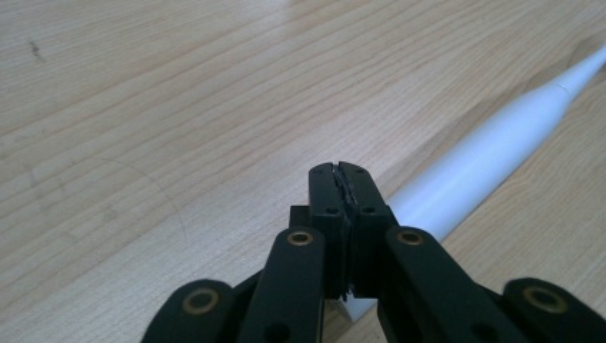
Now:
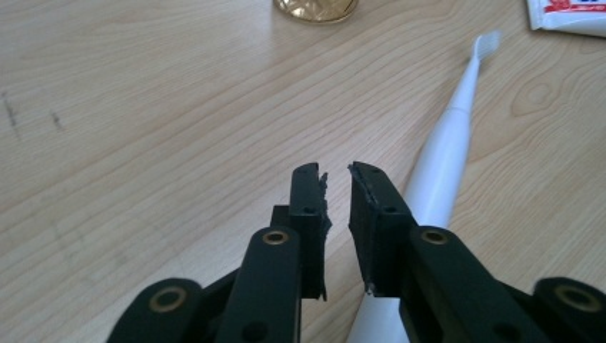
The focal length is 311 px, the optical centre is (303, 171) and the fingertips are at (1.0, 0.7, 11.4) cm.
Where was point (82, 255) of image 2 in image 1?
[62, 206]
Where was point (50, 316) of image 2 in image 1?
[22, 276]
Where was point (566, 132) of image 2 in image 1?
out of view
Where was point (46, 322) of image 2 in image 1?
[16, 282]
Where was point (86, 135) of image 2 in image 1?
[71, 68]
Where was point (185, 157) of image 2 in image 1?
[189, 100]
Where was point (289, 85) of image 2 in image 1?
[312, 26]
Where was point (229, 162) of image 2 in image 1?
[241, 108]
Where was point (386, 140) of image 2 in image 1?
[424, 94]
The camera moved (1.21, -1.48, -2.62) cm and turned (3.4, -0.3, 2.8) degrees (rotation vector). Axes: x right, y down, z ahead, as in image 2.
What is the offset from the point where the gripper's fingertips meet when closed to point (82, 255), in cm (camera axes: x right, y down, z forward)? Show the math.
In image 1: (62, 206)
Lens distortion: small
With the camera's turn undone = (62, 206) rotated by (-3.4, 0.3, -2.8) degrees = (65, 236)
Parallax in y = 236 − 255 = -19 px
Pixels from centre = 236 − 171 = 65 px
Depth = (focal length × move down − pixels from centre × move ahead) / parallax = (311 × (-1.48) − 65 × (-2.62)) / (-19) = (-460.28 − (-170.3)) / (-19) = -289.98 / (-19) = 15.3 cm
Right of the camera = (x − centre x) × depth / focal length = (82 − 303) × 15.3 / 311 = -10.9 cm
Down from the camera = (y − centre y) × depth / focal length = (255 − 171) × 15.3 / 311 = 4.1 cm
From the fingertips = (right, down, depth) − fingertips = (-10.9, 4.1, 15.3) − (1.0, 0.7, 11.4) = (-11.9, 3.4, 3.9) cm
If I closed now, would that point be between the fingertips? no
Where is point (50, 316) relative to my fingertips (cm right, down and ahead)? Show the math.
In image 1: (22, 276)
Lens distortion: small
With the camera's turn undone = (22, 276) rotated by (-3.4, 0.3, -2.8) degrees = (24, 310)
Parallax in x = 24 − 50 = -26 px
Pixels from centre = 24 − 303 = -279 px
Depth = (focal length × move right − pixels from centre × move ahead) / parallax = (311 × 1.21 − (-279) × (-2.62)) / (-26) = (376.31 − 730.98) / (-26) = -354.67 / (-26) = 13.6 cm
Right of the camera = (x − centre x) × depth / focal length = (50 − 303) × 13.6 / 311 = -11.1 cm
Down from the camera = (y − centre y) × depth / focal length = (316 − 171) × 13.6 / 311 = 6.3 cm
From the fingertips = (right, down, depth) − fingertips = (-11.1, 6.3, 13.6) − (1.0, 0.7, 11.4) = (-12.1, 5.6, 2.2) cm
If I closed now, would that point be between the fingertips? no
